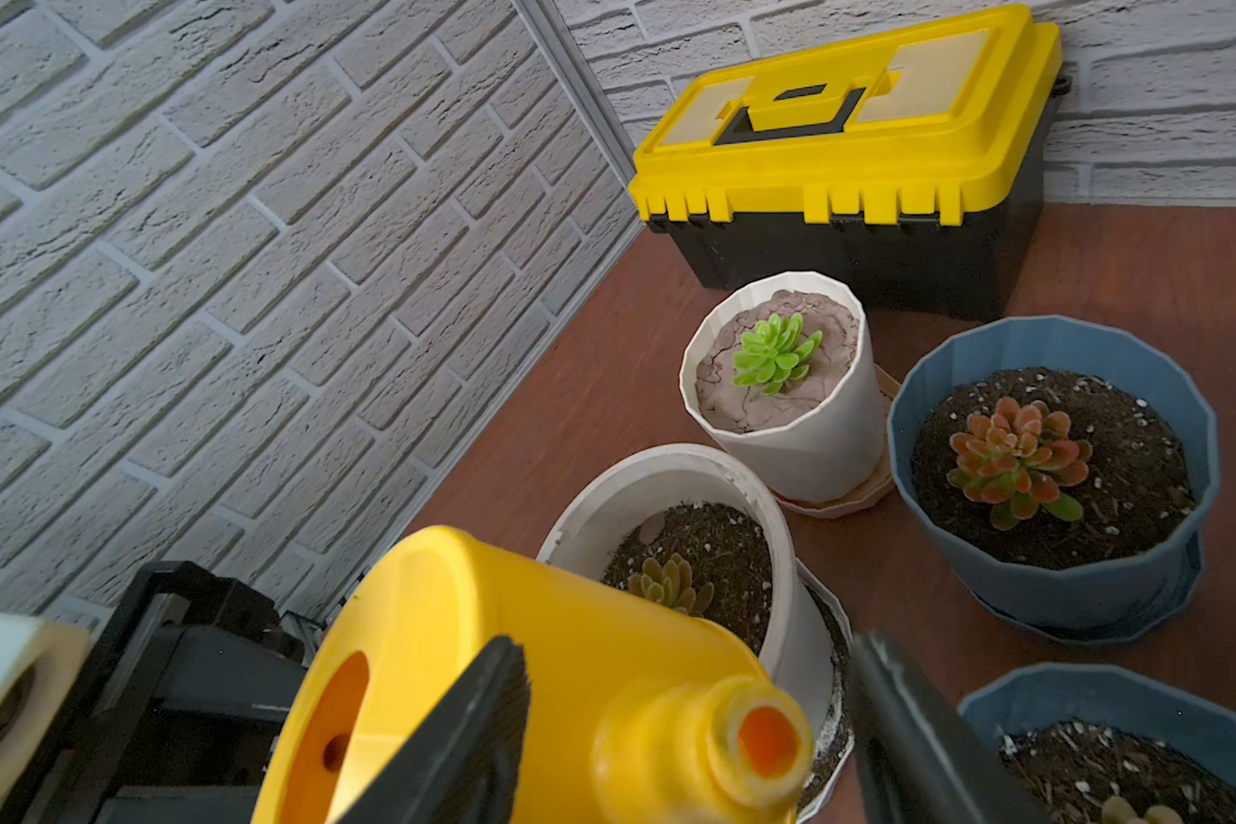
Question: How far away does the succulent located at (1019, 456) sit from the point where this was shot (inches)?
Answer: Roughly 11 in.

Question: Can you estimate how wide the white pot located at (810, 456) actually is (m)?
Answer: Roughly 0.13 m.

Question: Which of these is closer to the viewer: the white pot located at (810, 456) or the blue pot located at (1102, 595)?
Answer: The blue pot.

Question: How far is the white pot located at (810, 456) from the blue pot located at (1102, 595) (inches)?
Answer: Roughly 7 in.

